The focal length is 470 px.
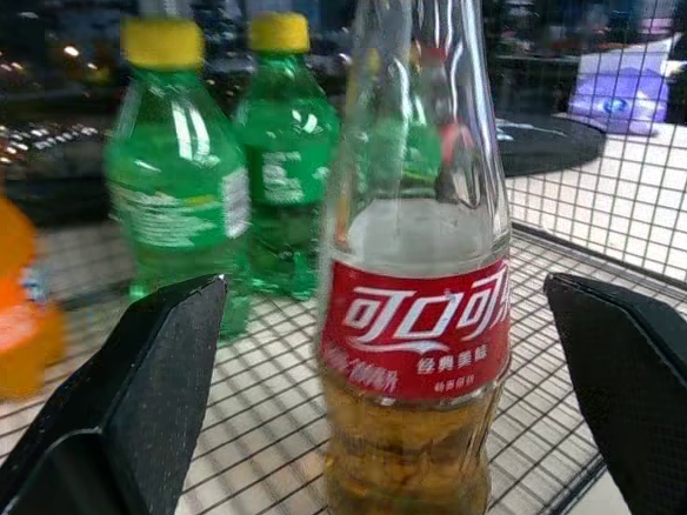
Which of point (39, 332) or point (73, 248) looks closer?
point (39, 332)

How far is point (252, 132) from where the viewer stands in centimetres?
24.2

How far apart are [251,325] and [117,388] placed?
20.7 cm

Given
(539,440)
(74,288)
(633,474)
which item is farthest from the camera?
(74,288)

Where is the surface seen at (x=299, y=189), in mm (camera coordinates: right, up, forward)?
(-24, 37, 250)

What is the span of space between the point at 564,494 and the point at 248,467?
11.6 cm

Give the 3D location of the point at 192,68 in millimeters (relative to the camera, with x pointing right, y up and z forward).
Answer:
(-64, 80, 196)

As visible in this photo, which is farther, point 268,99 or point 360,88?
point 268,99

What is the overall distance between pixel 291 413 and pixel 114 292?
0.160m

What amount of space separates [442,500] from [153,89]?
0.191 meters

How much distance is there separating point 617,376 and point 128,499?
0.076 m

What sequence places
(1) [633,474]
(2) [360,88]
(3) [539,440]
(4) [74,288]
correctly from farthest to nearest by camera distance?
(4) [74,288]
(3) [539,440]
(2) [360,88]
(1) [633,474]

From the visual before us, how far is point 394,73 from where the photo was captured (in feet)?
0.338

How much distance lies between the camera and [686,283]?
11.26 inches

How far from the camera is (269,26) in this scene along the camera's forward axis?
9.47 inches

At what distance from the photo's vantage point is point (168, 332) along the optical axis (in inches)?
2.83

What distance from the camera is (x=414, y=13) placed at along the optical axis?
97 millimetres

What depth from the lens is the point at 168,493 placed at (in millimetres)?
71

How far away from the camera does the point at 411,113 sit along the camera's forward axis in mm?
104

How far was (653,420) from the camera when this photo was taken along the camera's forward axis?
6.8cm

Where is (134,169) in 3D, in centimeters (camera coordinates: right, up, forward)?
(-9.0, 3.8, 19.9)

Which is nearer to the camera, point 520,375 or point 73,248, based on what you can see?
point 520,375

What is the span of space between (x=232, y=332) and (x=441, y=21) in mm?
195
